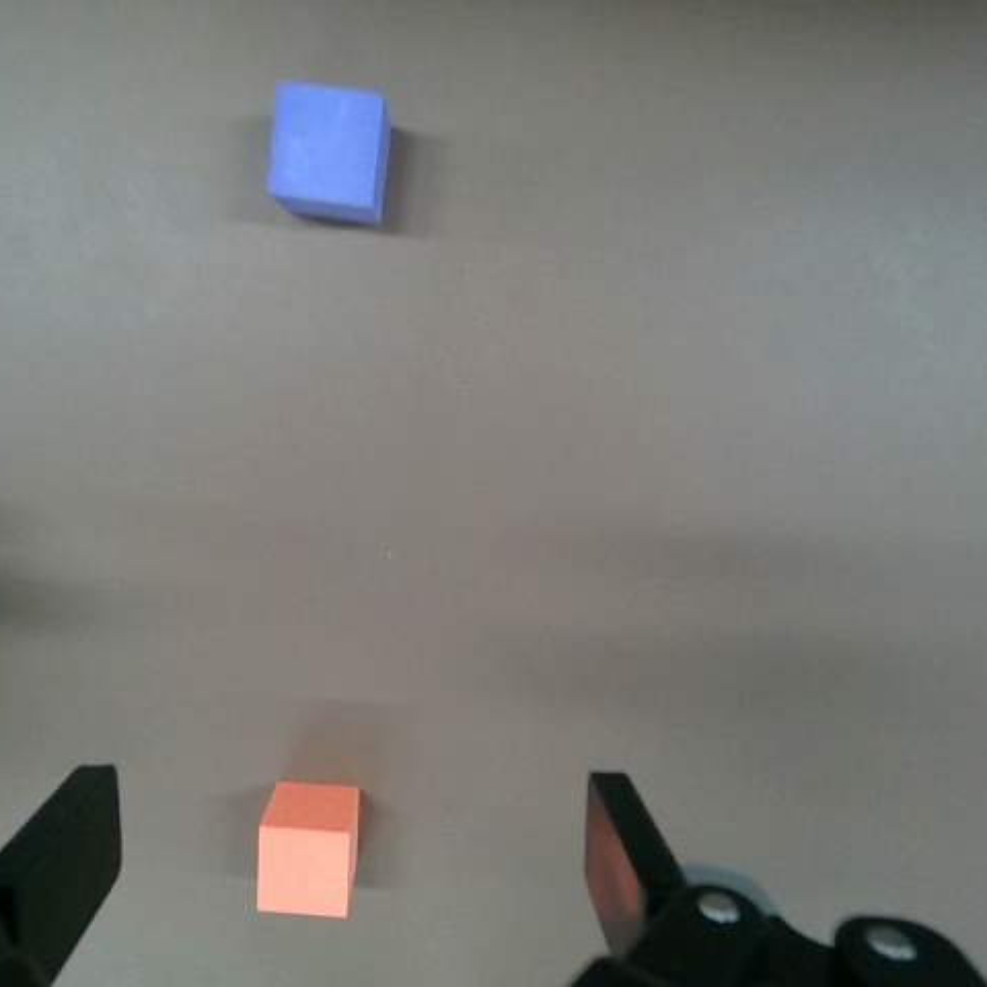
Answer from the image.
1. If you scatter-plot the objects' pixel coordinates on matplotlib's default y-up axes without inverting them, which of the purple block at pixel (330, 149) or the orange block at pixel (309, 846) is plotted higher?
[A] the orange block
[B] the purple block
A
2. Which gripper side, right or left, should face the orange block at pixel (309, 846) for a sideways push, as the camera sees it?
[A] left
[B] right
A
